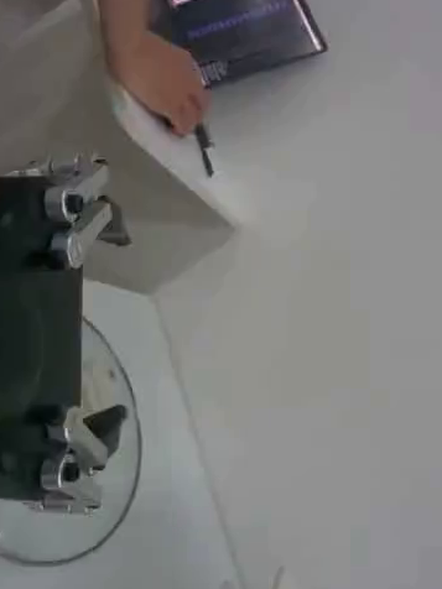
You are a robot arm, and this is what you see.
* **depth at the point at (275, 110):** 75.8 cm
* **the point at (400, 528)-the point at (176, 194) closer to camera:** the point at (400, 528)
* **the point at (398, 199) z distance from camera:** 65.5 cm
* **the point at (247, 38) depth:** 74.5 cm
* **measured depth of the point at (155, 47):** 43.9 cm
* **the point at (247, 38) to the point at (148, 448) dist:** 71.2 cm
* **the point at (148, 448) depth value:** 56.2 cm
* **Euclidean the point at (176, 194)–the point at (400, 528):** 66.7 cm
